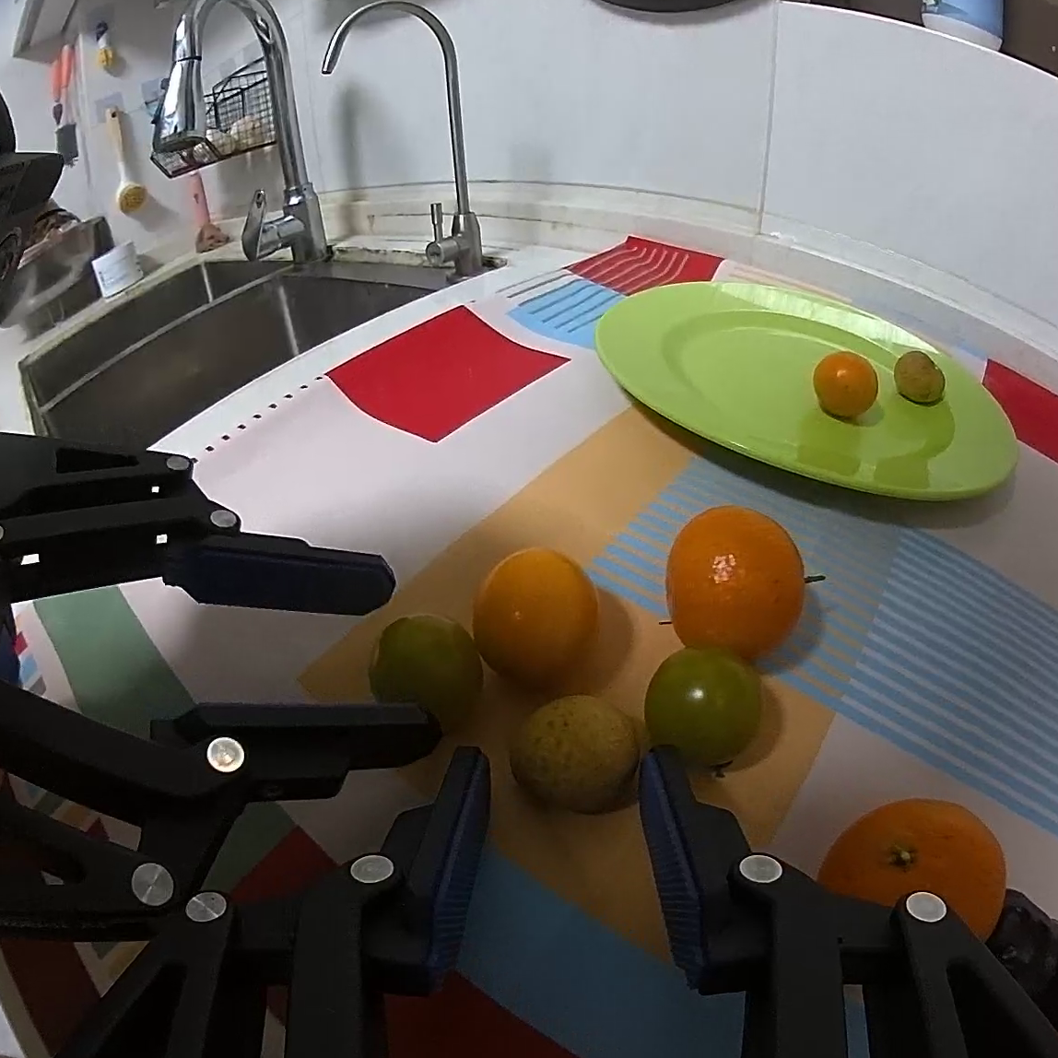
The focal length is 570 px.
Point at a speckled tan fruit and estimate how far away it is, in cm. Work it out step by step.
Pixel: (573, 755)
Opposite edges: (562, 807), (587, 696)
Span in the image = √((587 − 562)² + (807 − 696)²) = 114 px
True span ≈ 2.4 cm
Depth = focal length × true span / span in the image = 570 × 2.4 / 114 = 12.0 cm
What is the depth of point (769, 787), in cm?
12.7
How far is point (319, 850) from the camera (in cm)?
11.7
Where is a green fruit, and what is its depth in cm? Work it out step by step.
Pixel: (701, 705)
Opposite edges: (651, 678), (757, 731)
Span in the image = √((757 − 651)² + (731 − 678)²) = 119 px
True span ≈ 2.6 cm
Depth = focal length × true span / span in the image = 570 × 2.6 / 119 = 12.5 cm
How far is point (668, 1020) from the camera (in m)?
0.09
